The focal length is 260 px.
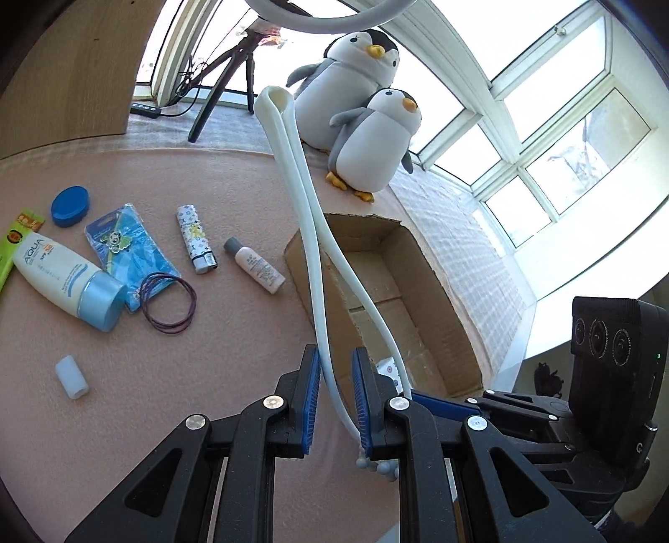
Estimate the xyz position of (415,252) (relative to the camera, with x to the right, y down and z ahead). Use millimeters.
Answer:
(110, -45, 345)

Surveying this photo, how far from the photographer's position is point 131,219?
18.8 centimetres

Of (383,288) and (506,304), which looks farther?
(506,304)

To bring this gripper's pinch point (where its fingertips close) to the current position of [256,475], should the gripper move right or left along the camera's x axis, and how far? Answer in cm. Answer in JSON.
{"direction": "left", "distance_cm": 1.8}

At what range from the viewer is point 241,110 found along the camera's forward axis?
41.5cm

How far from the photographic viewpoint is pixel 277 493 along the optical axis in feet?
0.505

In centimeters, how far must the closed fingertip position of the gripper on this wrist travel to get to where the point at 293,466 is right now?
13.0

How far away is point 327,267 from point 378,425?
0.164 meters

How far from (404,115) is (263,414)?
448mm

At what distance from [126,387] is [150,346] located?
41 millimetres

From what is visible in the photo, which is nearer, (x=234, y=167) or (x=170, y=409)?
(x=170, y=409)

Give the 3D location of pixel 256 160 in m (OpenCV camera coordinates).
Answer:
(-0.122, -0.192, 0.350)

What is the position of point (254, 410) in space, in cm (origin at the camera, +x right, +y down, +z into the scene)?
(-2.6, 3.9, 7.1)

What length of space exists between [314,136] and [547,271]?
4.903 feet

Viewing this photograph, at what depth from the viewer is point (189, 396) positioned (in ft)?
0.530

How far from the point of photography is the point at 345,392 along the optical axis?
0.765 feet

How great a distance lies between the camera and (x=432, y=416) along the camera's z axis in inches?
2.67

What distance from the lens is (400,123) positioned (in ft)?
1.183

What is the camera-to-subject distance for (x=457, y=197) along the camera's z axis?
1011 millimetres

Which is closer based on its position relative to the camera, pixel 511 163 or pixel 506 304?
pixel 506 304

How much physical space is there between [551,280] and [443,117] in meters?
1.147

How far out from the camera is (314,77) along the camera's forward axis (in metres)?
0.368

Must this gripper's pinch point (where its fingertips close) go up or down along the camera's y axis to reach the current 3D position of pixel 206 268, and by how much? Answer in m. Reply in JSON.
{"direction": "up", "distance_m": 0.050}

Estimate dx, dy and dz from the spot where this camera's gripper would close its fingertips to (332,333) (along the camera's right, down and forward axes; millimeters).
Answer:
(-3, 9, 98)

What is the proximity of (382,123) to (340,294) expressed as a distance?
31.6cm

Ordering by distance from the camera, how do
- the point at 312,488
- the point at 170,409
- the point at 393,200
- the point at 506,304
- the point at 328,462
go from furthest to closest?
the point at 506,304, the point at 393,200, the point at 328,462, the point at 312,488, the point at 170,409

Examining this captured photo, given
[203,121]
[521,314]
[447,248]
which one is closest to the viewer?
[203,121]
